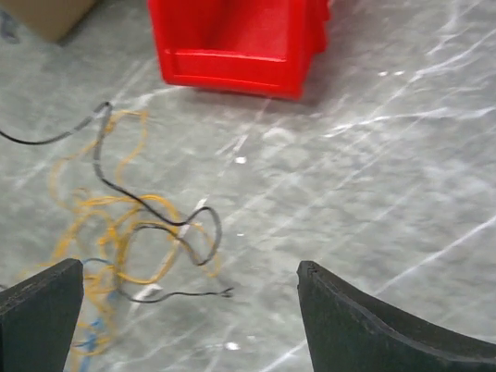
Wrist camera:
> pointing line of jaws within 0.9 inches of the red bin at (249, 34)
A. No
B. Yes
A
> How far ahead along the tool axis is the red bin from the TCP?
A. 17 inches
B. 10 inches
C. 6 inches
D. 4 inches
B
